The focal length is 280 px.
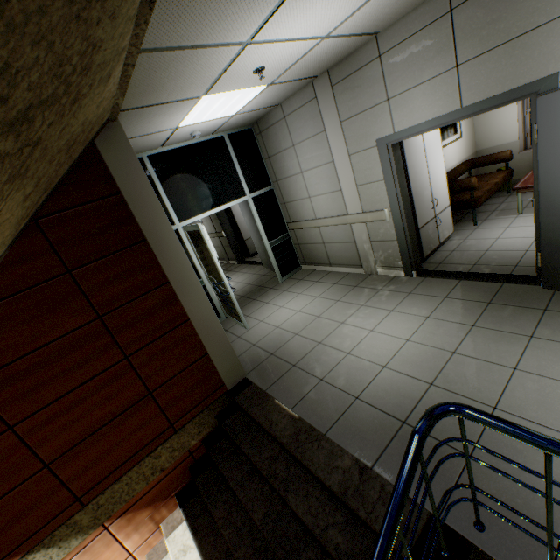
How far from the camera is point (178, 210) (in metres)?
5.01

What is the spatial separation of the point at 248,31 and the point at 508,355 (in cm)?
360

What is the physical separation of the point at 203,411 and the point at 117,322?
150 cm

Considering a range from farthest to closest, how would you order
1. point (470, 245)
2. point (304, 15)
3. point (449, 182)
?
point (449, 182)
point (470, 245)
point (304, 15)

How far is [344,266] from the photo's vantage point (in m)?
5.70

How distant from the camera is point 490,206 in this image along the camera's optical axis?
20.4 feet

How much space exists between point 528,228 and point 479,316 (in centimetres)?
268

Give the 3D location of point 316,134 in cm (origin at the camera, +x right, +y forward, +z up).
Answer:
(61, 467, 243)

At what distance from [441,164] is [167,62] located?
462 cm

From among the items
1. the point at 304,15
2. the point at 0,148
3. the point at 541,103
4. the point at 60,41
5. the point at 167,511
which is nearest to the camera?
the point at 60,41

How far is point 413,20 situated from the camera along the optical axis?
10.00 ft

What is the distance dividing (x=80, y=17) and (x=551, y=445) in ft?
7.51

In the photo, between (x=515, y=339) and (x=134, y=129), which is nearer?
(x=515, y=339)

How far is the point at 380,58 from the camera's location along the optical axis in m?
3.46

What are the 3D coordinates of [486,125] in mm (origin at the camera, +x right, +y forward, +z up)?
(5087, 6883, 3796)

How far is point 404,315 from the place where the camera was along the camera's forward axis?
148 inches

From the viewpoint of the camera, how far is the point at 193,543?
2.95 metres

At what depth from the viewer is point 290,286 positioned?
19.8ft

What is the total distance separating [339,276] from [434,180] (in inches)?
92.5

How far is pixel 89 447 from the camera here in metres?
2.78

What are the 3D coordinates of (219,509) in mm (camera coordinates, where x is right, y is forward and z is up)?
(-613, 2820, -2314)

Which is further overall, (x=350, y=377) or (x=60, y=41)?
(x=350, y=377)
